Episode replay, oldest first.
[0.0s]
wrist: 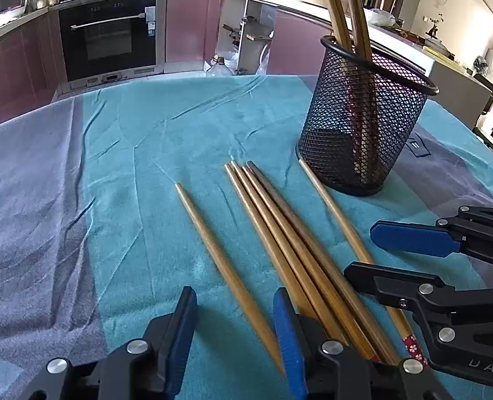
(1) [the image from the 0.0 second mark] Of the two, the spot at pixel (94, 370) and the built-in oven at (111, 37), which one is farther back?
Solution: The built-in oven at (111, 37).
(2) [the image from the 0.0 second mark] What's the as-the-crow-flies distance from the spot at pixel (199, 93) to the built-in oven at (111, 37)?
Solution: Around 2.083 m.
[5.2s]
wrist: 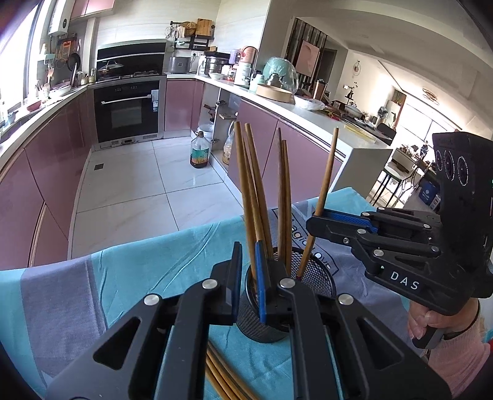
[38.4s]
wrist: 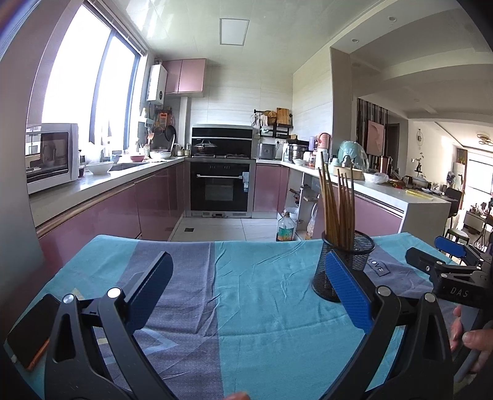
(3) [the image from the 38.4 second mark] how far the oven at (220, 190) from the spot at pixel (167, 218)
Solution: Around 0.941 m.
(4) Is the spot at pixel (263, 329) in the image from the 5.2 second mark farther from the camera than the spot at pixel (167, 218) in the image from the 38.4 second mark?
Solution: Nope.
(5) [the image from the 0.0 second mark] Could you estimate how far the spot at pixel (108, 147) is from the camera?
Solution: Around 0.191 m.
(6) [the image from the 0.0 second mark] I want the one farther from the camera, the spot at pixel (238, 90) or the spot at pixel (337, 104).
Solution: The spot at pixel (238, 90).
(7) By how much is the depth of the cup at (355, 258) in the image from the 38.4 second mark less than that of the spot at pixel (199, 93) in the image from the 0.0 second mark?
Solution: 0.040 m.
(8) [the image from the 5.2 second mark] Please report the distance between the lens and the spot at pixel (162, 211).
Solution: Around 1.245 m.
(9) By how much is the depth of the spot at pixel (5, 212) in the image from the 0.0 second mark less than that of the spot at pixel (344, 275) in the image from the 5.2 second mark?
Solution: 0.142 m.
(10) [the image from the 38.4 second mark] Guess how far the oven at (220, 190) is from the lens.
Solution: Around 2.430 m.
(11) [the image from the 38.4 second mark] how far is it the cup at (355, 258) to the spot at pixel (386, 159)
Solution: Around 1.300 m.
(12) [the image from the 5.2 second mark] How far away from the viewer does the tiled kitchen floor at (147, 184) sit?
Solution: Around 1.415 m.
